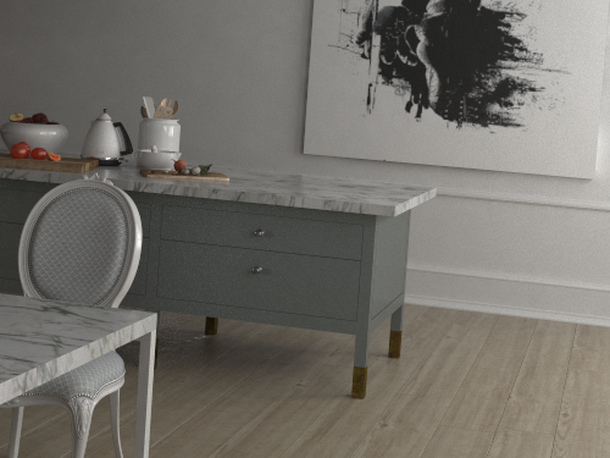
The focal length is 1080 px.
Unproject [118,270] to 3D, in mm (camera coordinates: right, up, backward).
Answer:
(-505, -111, -3009)

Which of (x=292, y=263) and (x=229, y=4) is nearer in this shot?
(x=292, y=263)

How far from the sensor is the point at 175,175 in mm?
4238

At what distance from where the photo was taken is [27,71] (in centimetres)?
629

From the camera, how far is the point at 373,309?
13.2 ft

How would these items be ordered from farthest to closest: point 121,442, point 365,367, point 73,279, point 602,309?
point 602,309 → point 365,367 → point 121,442 → point 73,279

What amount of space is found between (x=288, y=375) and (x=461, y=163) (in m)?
1.85

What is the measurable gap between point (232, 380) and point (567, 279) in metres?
2.18

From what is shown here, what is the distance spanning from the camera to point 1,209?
4.31 meters

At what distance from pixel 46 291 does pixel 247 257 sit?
1105 millimetres

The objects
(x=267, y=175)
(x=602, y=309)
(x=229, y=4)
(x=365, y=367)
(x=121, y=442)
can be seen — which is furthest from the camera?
(x=229, y=4)

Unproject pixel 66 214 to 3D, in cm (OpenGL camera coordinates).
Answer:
(-66, 4, -307)

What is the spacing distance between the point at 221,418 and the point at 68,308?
49.9 inches

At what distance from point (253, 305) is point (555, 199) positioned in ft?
6.97

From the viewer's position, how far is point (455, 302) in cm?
571

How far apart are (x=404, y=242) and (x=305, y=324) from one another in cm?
68

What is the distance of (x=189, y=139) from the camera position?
19.9 ft

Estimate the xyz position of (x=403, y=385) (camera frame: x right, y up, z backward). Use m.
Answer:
(0.38, -0.60, -4.19)

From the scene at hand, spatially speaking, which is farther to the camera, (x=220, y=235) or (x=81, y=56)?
(x=81, y=56)

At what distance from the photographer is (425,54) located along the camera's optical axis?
559cm

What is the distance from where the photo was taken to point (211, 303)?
411 cm

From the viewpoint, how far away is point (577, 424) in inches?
150

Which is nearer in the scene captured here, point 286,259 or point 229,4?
point 286,259
